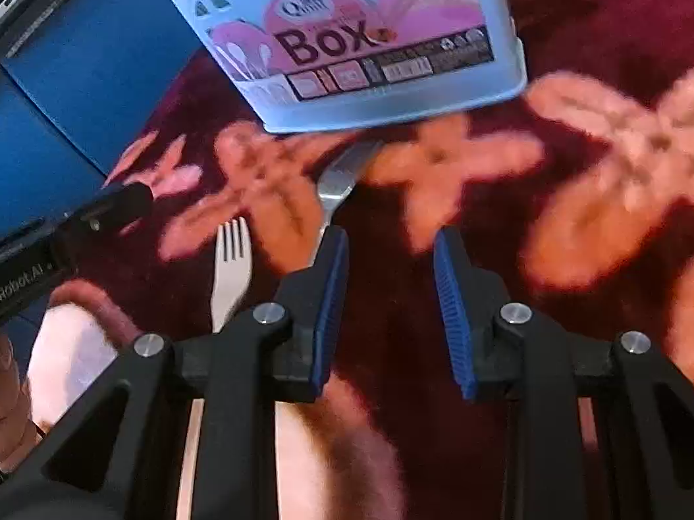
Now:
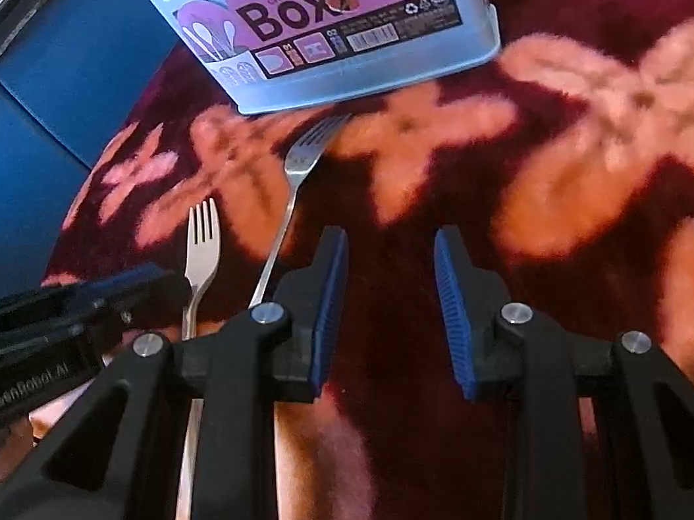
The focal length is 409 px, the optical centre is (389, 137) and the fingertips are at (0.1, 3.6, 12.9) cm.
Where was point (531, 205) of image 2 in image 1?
[555, 240]
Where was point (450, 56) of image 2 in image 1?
[480, 89]
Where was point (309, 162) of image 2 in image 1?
[342, 188]
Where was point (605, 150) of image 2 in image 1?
[624, 190]
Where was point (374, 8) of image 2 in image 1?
[412, 42]
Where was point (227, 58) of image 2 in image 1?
[259, 78]
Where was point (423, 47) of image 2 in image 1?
[454, 80]
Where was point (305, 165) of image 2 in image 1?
[338, 190]
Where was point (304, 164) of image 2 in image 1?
[338, 190]
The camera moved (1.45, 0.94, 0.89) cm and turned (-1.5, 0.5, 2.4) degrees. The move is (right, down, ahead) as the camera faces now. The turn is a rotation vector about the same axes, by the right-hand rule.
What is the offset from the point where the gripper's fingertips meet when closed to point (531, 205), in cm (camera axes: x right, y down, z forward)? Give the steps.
Same point in image 1: (555, 240)
Lens distortion: too large to triangulate
Depth by eye ≈ 14.7 cm
Right of the camera ≈ 5.4 cm
Down from the camera ≈ 2.6 cm
From the fingertips = (right, down, depth) - fingertips = (5.4, 2.6, 14.7) - (0.1, 3.6, 12.9) = (5.3, -1.0, 1.8) cm
Between the fingers? no
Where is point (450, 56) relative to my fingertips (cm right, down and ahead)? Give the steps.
Same point in image 1: (480, 89)
Lens distortion: small
Without the rotation = (480, 89) rotated by (1.5, -0.5, -2.4) degrees = (474, 75)
Disparity in x = 474 - 450 = 24 px
Pixels from centre = 474 - 389 = 85 px
Depth = (focal length * move right - pixels from centre * move ahead) / disparity = (409 * 1.45 - 85 * 0.89) / 24 = (593.05 - 75.65) / 24 = 517.4 / 24 = 21.6 cm
Right of the camera ≈ 3.3 cm
Down from the camera ≈ -4.4 cm
From the fingertips = (right, down, depth) - fingertips = (3.3, -4.4, 21.6) - (0.1, 3.6, 12.9) = (3.2, -8.0, 8.7) cm
Between the fingers? no
